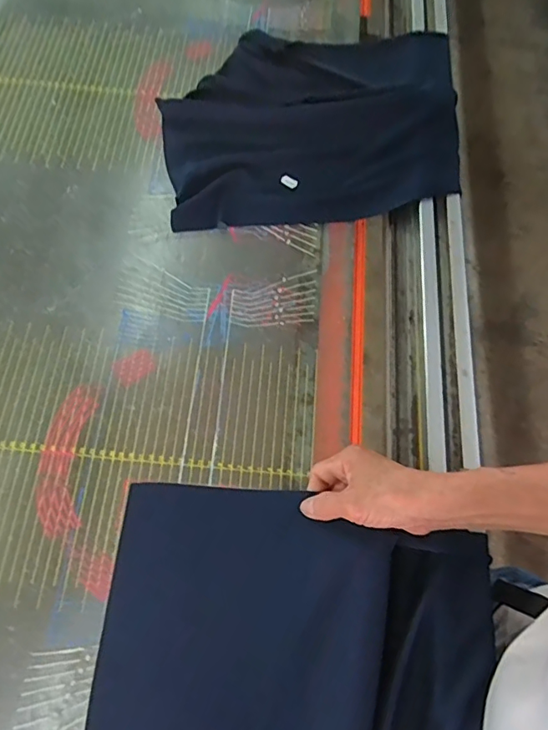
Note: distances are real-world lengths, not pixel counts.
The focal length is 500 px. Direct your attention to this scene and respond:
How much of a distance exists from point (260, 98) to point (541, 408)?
3.624 feet

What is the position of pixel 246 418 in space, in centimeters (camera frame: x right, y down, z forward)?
(-2.8, 5.6, 52.6)

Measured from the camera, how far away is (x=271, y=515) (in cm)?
47.9

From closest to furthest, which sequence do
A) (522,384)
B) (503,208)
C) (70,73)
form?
(70,73), (522,384), (503,208)

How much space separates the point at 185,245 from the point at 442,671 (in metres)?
0.500

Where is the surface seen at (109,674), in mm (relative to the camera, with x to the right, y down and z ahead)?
(-143, 268, 436)

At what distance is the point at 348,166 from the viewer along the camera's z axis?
633 millimetres

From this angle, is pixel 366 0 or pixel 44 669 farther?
pixel 366 0

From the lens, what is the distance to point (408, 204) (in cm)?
61.6

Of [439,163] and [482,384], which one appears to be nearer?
[439,163]

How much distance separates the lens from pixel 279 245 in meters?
0.611

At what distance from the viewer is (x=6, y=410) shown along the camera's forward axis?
0.518 metres

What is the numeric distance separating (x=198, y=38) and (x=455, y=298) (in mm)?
539

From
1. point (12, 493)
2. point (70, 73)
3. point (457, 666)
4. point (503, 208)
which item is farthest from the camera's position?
point (503, 208)

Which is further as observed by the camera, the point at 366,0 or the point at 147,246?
the point at 366,0

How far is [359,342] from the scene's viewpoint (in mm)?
866

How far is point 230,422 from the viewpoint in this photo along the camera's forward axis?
20.62 inches

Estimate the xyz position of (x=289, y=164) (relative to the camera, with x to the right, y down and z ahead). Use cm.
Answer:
(2.0, -25.6, 64.2)

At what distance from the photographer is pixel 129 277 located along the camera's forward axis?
0.586m

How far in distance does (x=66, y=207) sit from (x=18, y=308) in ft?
0.481

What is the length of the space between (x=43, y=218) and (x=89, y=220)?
56 mm

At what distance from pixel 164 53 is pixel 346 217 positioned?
37.3 cm

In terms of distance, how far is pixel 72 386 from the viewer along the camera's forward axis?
53.0 cm
